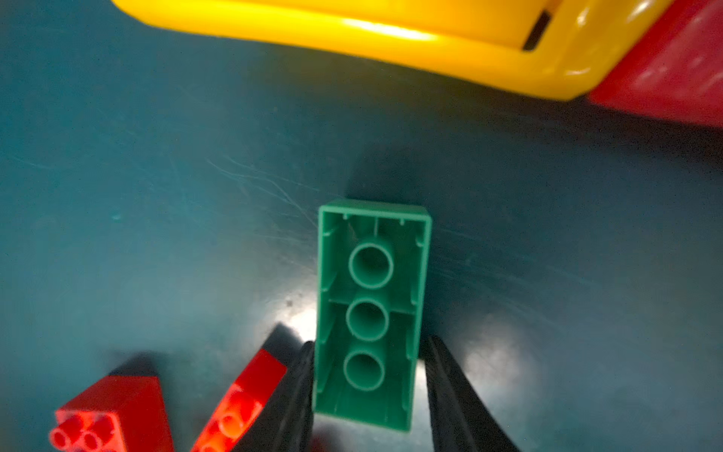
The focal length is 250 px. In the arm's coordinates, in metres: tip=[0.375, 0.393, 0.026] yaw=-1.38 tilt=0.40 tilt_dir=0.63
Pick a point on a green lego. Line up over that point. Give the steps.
Green lego: at (368, 313)
Going straight down, the gripper lands at: (358, 356)
Gap right in the picture ≈ 0.004 m
Gap up in the picture ≈ 0.017 m
Picture right, in the arm's axes = (cos(yaw), sin(yaw)) = (cos(-1.38), sin(-1.38)) = (0.190, -0.982)
Picture up, in the arm's axes = (-sin(yaw), cos(yaw)) = (0.982, 0.190)
Move = gap right × picture right + gap up × picture up = 0.004 × (0.190, -0.982) + 0.017 × (0.982, 0.190) = (0.017, -0.001) m
New position = tip + move = (0.375, 0.393) + (0.017, -0.001) = (0.392, 0.392) m
Distance to move = √(0.017² + (-0.001)²) = 0.017 m
Lined up before moving (within 0.02 m)? 0.017 < 0.02, so yes
